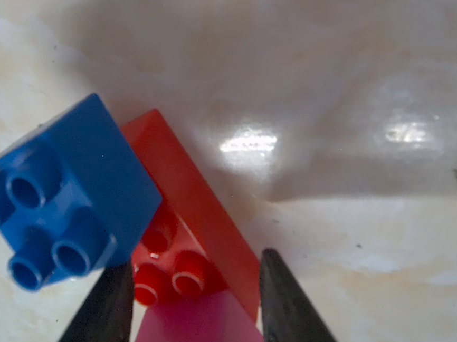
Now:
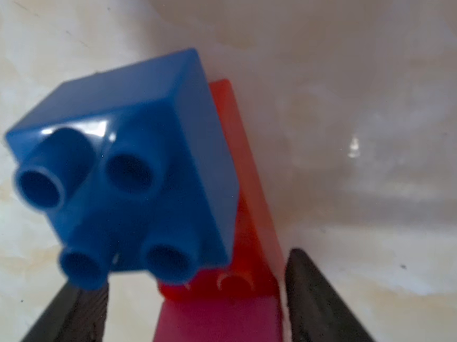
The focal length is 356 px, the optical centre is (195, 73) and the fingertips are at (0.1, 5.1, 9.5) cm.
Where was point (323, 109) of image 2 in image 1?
[237, 111]
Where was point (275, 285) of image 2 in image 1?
[224, 281]
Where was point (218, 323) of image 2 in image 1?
[183, 321]
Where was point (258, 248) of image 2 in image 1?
[200, 248]
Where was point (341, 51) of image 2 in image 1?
[234, 59]
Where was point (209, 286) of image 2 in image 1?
[170, 289]
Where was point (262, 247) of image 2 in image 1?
[205, 246]
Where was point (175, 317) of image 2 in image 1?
[153, 319]
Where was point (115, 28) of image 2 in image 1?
[61, 75]
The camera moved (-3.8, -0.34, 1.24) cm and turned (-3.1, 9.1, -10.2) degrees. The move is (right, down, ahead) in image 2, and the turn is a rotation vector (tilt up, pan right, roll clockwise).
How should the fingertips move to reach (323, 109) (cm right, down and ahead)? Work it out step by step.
In image 1: (237, 111)
Lens distortion: small
Without the rotation = (237, 111) rotated by (3.1, -9.1, 10.2) degrees = (175, 93)
Parallax in x = 175 − 323 = -148 px
Pixels from centre = 175 − 195 = -20 px
Depth = (focal length × move right − pixels from centre × move ahead) / parallax = (356 × (-3.8) − (-20) × 1.24) / (-148) = (-1352.8 − (-24.8)) / (-148) = -1328 / (-148) = 9.0 cm
Right of the camera = (x − centre x) × depth / focal length = (323 − 195) × 9.0 / 356 = 3.2 cm
Down from the camera = (y − centre y) × depth / focal length = (109 − 73) × 9.0 / 356 = 0.9 cm
From the fingertips = (right, down, depth) − fingertips = (3.2, 0.9, 9.0) − (0.1, 5.1, 9.5) = (3.1, -4.2, -0.5) cm
Would closing now pinch that exact spot? no
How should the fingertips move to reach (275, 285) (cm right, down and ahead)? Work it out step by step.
In image 1: (224, 281)
Lens distortion: small
Without the rotation = (224, 281) rotated by (3.1, -9.1, 10.2) degrees = (133, 254)
Parallax in x = 133 − 275 = -142 px
Pixels from centre = 133 − 195 = -62 px
Depth = (focal length × move right − pixels from centre × move ahead) / parallax = (356 × (-3.8) − (-62) × 1.24) / (-142) = (-1352.8 − (-76.88)) / (-142) = -1275.92 / (-142) = 9.0 cm
Right of the camera ≈ 2.0 cm
Down from the camera ≈ 5.0 cm
From the fingertips = (right, down, depth) − fingertips = (2.0, 5.0, 9.0) − (0.1, 5.1, 9.5) = (1.9, -0.1, -0.5) cm
Would closing now pinch that exact spot? yes
